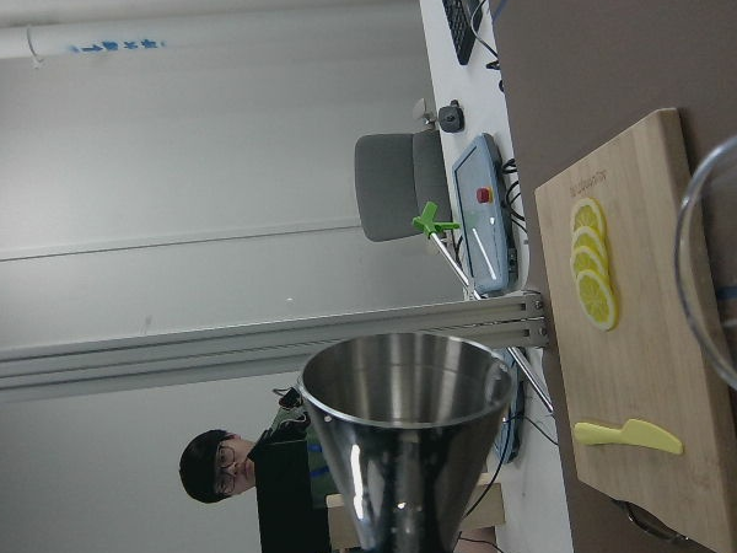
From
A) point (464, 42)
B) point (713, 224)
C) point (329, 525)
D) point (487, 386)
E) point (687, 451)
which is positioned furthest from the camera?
point (329, 525)

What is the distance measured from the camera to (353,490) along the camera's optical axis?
13.9 centimetres

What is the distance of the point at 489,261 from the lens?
111.6cm

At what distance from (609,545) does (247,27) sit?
2.349 metres

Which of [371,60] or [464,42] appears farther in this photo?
[371,60]

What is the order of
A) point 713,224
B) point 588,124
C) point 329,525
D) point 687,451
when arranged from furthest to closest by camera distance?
1. point 329,525
2. point 588,124
3. point 687,451
4. point 713,224

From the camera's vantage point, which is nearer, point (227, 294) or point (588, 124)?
point (588, 124)

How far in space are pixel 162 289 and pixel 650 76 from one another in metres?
2.378

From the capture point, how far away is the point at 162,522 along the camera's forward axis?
241.8cm

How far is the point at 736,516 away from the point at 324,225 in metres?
2.323

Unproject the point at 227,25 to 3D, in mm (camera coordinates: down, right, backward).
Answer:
(-1044, -584, -2372)

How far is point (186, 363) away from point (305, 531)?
2.431 ft

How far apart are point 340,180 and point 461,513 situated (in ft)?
8.528

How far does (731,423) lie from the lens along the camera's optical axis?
40.5cm

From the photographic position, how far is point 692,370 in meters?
0.422

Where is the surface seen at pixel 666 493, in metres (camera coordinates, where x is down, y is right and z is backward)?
(0.177, 0.243, -0.467)

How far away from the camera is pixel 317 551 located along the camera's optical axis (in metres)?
1.233

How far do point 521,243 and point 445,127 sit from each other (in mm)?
443

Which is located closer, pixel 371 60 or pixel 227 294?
pixel 227 294

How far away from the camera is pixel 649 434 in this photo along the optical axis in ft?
1.568

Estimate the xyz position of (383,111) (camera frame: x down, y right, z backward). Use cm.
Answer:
(-79.3, 7.3, -274.5)

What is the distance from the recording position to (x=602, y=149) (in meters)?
0.509

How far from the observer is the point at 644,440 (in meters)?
0.486
